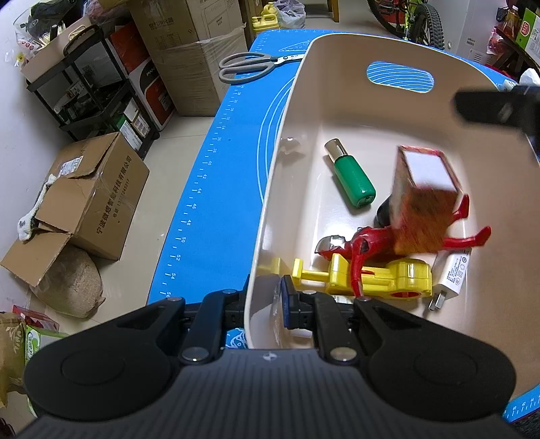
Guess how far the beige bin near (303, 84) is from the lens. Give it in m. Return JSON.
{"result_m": 0.177}

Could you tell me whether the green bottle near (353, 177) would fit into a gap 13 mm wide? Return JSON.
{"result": false}

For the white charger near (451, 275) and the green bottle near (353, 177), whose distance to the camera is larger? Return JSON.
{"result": "green bottle"}

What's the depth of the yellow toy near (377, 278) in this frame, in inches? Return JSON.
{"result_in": 6.7}

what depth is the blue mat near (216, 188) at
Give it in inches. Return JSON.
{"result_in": 10.5}

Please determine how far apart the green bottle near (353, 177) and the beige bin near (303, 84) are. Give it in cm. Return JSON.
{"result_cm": 9.7}

